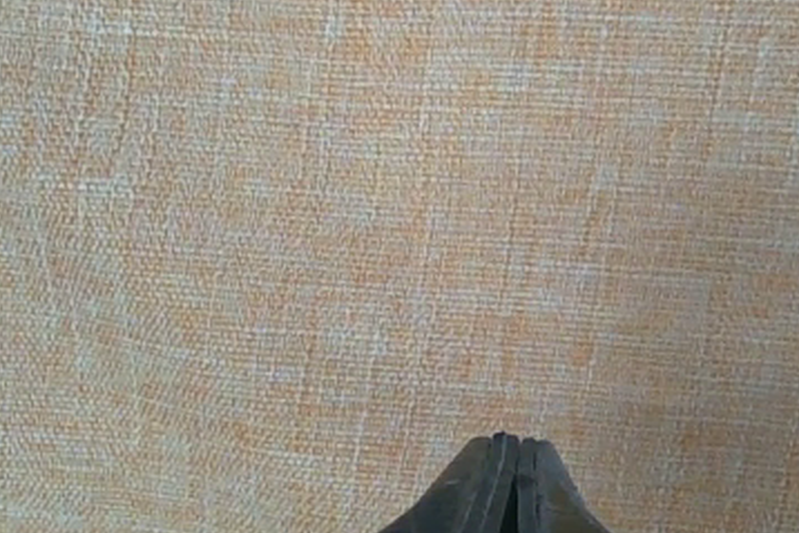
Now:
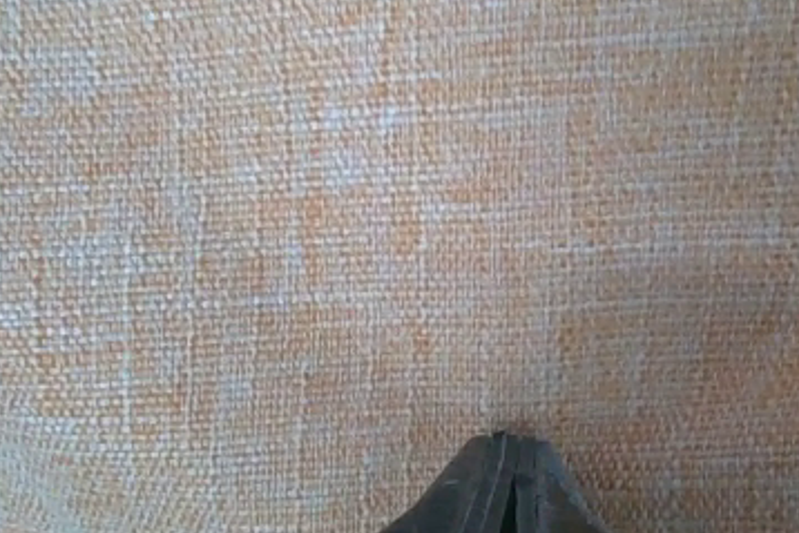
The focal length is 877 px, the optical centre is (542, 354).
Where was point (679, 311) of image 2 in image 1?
[773, 426]
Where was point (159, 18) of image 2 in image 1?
[431, 181]
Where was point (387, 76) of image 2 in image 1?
[589, 242]
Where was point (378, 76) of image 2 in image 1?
[582, 241]
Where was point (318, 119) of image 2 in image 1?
[533, 263]
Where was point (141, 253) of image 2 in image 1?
[381, 340]
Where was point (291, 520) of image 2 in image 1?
out of view
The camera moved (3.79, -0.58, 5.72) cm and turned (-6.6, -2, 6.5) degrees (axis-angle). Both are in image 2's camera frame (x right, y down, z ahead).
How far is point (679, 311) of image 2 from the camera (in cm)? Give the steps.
Same point in image 1: (773, 426)
Lens distortion: small
Without the rotation = (773, 426) rotated by (6.6, 2, -6.5) degrees = (807, 297)
Disparity in x = 807 - 679 = 128 px
Pixels from centre = 807 - 542 = 265 px
Depth = (focal length * move right - pixels from centre * move ahead) / disparity = (877 * 3.79 - 265 * 5.72) / 128 = (3323.83 - 1515.8) / 128 = 1808.03 / 128 = 14.1 cm
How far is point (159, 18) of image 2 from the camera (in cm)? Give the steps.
Same point in image 1: (431, 181)
Lens distortion: small
Without the rotation = (431, 181) rotated by (6.6, 2, -6.5) degrees = (434, 87)
Disparity in x = 434 - 159 = 275 px
Pixels from centre = 434 - 542 = -108 px
Depth = (focal length * move right - pixels from centre * move ahead) / disparity = (877 * 3.79 - (-108) * 5.72) / 275 = (3323.83 - (-617.76)) / 275 = 3941.59 / 275 = 14.3 cm
